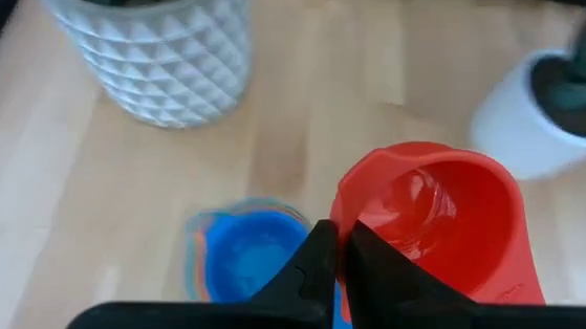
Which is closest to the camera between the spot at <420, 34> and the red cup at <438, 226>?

red cup at <438, 226>

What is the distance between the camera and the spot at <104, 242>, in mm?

261

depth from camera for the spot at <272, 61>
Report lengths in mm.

343

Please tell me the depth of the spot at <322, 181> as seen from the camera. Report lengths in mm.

298

